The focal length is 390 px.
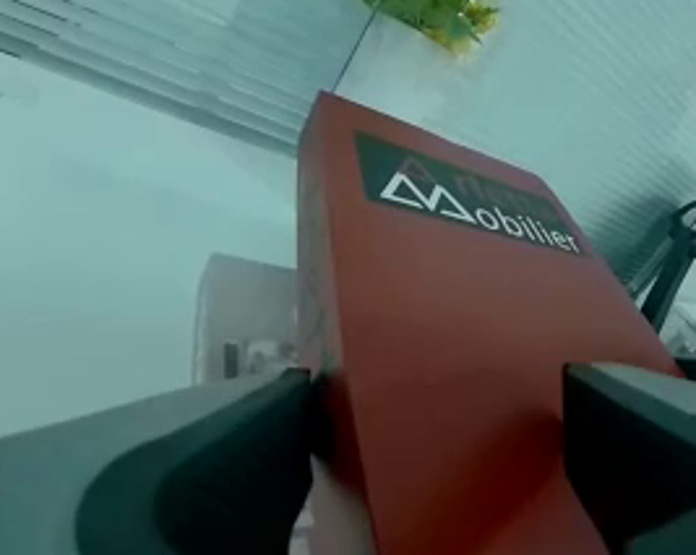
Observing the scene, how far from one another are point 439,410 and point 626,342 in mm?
82

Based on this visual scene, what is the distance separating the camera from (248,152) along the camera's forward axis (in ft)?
1.642

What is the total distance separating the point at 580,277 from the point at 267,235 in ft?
1.065

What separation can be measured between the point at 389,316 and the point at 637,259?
1.158 metres

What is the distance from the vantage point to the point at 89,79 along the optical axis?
1.401ft

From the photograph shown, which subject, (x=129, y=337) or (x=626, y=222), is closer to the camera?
(x=129, y=337)

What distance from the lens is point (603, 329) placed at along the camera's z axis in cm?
12.0

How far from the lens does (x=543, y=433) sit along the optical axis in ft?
0.317

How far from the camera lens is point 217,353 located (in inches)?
9.35

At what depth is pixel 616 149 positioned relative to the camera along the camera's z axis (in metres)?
0.657

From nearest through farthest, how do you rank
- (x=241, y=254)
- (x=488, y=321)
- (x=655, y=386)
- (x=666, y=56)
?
(x=655, y=386), (x=488, y=321), (x=241, y=254), (x=666, y=56)

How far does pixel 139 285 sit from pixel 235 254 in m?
0.093

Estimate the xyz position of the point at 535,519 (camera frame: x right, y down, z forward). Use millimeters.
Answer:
(40, 59, 82)

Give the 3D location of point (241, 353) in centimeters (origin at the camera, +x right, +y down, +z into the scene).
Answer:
(-6.4, 4.6, 24.4)

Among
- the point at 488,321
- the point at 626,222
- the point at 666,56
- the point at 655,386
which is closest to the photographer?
the point at 655,386

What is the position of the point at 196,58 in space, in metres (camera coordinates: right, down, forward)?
(-0.202, -0.264, 0.443)

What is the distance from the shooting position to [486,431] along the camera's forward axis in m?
0.092

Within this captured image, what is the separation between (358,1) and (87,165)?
0.361 m

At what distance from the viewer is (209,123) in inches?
19.44

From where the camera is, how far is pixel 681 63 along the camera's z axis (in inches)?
20.52

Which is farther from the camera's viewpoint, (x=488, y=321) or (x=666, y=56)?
(x=666, y=56)

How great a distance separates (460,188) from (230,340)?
0.175 meters

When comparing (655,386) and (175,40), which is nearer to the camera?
(655,386)
